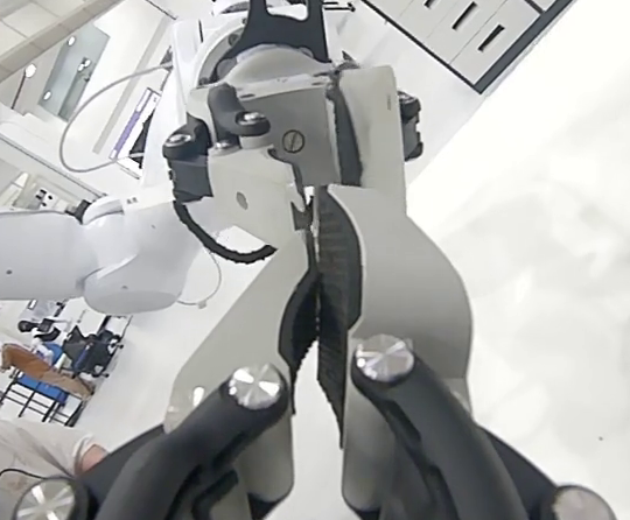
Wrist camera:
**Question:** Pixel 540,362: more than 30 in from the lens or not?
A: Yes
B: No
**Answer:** B

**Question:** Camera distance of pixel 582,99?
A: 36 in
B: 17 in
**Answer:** B

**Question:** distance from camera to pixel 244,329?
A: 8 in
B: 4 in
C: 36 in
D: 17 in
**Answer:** B

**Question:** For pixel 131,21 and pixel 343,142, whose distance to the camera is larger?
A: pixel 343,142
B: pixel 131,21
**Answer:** B

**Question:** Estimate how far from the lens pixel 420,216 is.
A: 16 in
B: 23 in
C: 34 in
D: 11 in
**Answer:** B

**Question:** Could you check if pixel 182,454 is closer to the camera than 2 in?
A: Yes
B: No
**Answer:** B

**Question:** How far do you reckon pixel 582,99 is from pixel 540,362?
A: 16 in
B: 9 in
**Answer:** B

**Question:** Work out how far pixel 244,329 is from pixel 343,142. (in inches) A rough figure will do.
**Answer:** 4 in

